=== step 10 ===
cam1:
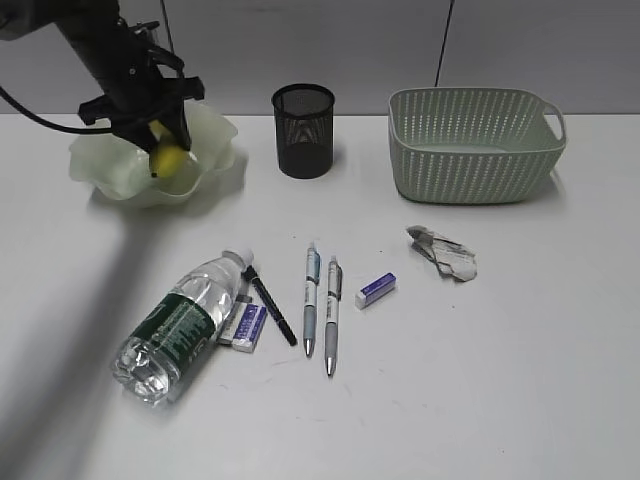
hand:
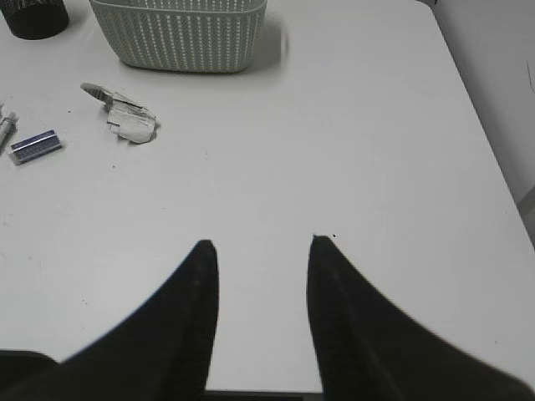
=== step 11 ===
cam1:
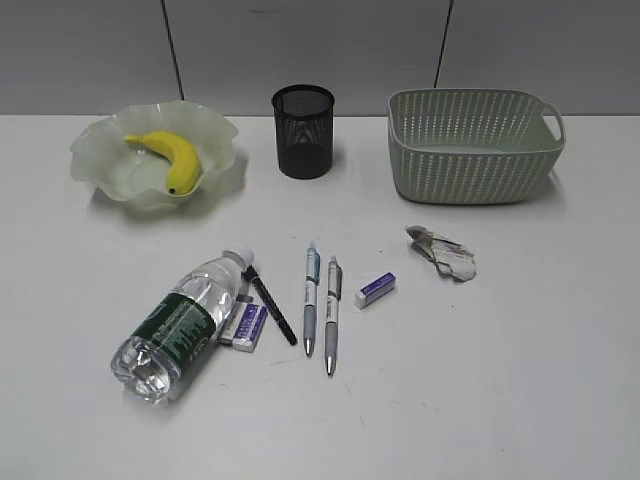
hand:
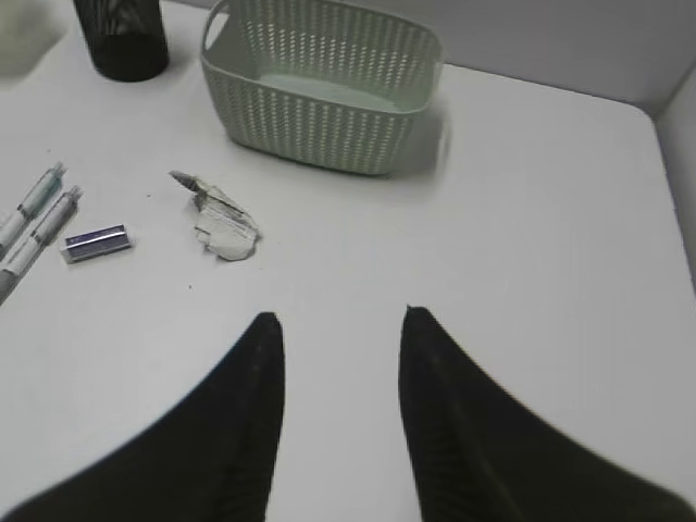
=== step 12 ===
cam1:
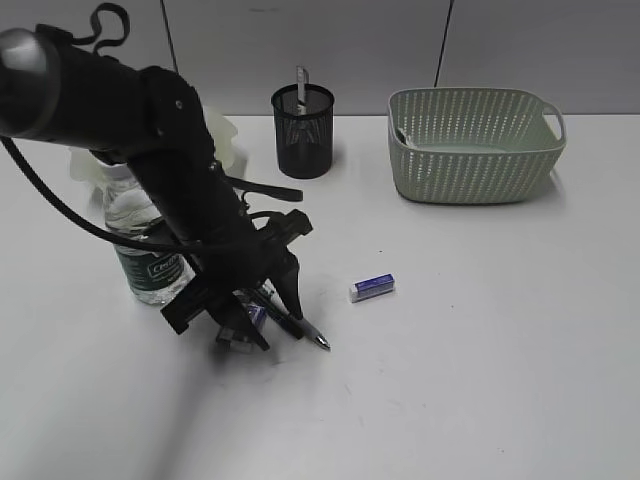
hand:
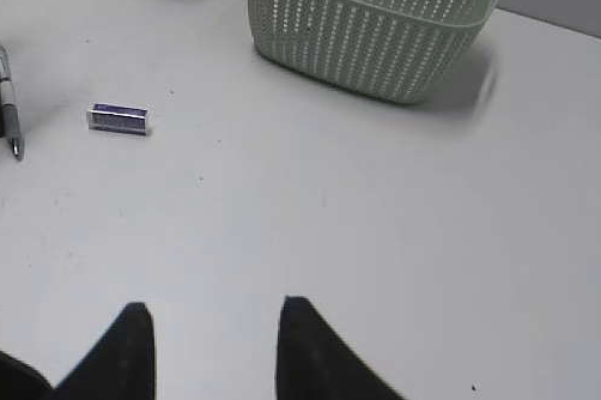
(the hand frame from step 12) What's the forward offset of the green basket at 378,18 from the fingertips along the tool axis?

367 mm.

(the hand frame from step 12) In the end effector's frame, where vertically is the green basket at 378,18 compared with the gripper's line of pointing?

Up by 30 mm.

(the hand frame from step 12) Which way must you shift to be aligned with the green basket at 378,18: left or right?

Right.

